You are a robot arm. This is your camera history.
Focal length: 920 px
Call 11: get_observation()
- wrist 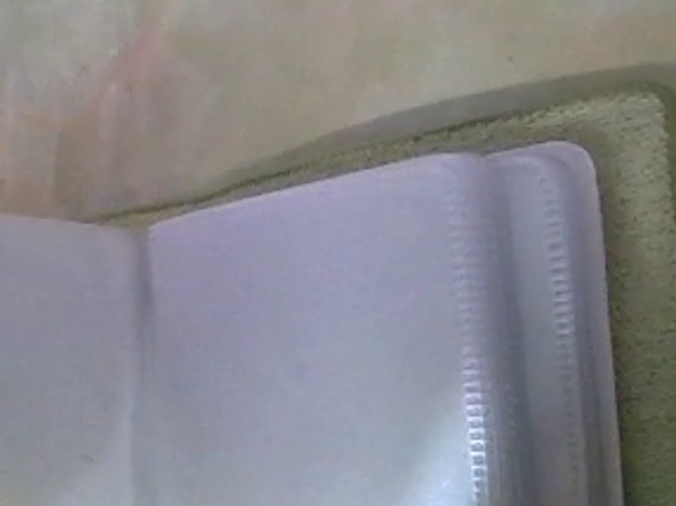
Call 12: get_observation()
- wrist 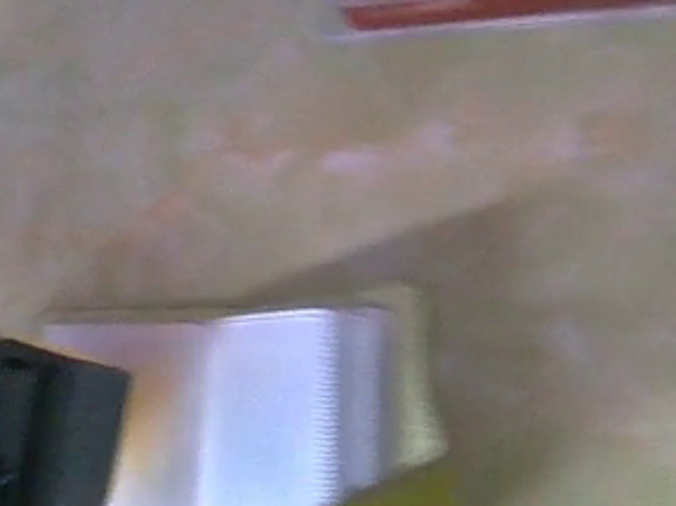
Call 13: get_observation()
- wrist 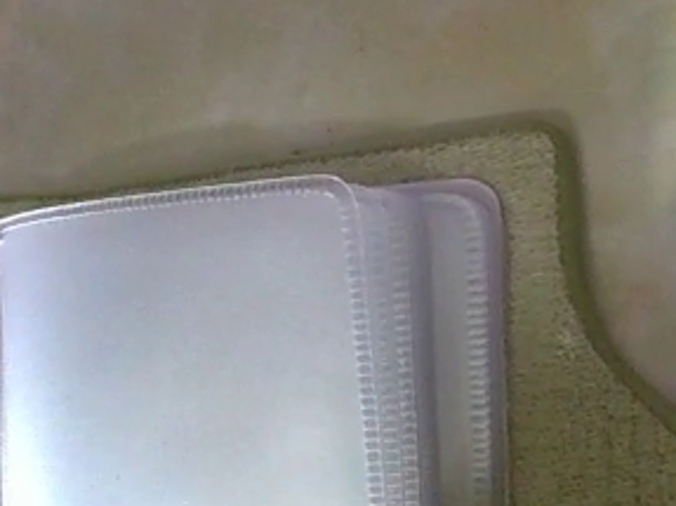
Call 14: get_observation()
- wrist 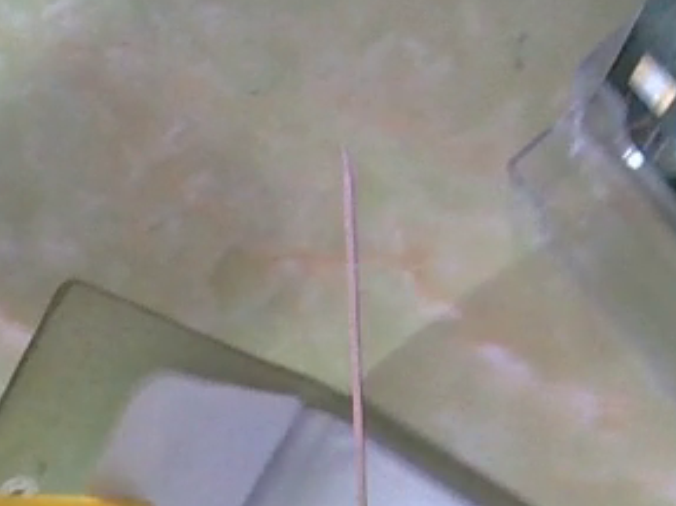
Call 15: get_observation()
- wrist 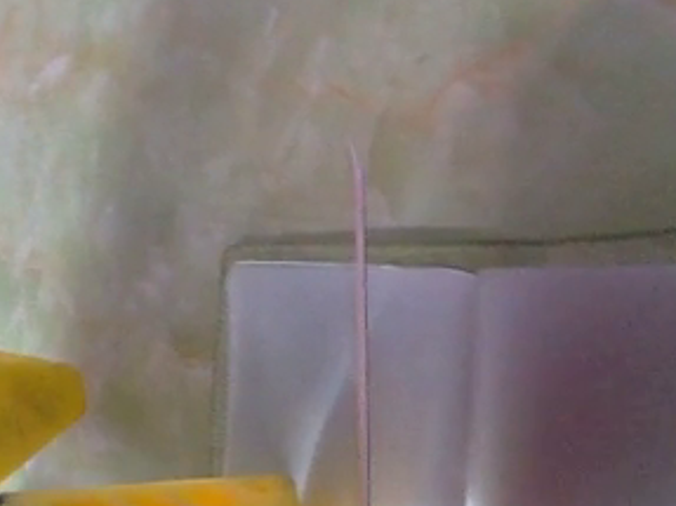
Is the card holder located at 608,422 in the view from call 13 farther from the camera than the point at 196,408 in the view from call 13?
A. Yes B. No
B.
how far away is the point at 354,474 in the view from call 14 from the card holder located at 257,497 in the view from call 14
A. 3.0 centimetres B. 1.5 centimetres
A.
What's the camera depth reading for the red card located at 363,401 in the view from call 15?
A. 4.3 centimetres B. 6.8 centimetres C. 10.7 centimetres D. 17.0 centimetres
D.
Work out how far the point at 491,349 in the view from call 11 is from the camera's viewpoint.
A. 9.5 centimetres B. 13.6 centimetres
A.
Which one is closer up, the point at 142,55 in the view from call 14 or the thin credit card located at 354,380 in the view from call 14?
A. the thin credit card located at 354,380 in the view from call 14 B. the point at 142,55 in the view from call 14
A.
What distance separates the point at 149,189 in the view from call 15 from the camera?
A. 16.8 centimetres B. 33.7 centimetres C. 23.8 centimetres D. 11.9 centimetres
C.
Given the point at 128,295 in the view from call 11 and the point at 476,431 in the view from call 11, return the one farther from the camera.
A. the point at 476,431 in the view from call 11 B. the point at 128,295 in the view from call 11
B.
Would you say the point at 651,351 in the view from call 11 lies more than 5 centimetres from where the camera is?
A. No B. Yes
B.
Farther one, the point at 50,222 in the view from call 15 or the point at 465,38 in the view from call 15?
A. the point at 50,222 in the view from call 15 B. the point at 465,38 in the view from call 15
A.
